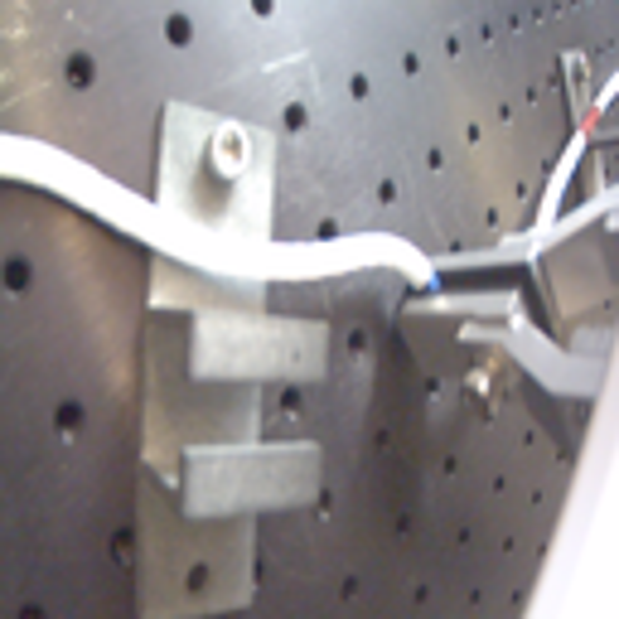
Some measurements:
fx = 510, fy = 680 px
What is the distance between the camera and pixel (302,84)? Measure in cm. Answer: 12.7
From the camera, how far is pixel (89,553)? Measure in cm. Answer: 9.6
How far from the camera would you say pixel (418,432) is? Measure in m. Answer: 0.155
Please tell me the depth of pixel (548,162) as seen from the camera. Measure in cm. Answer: 20.6
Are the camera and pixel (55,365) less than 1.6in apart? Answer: nope
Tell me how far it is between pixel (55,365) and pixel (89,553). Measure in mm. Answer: 31
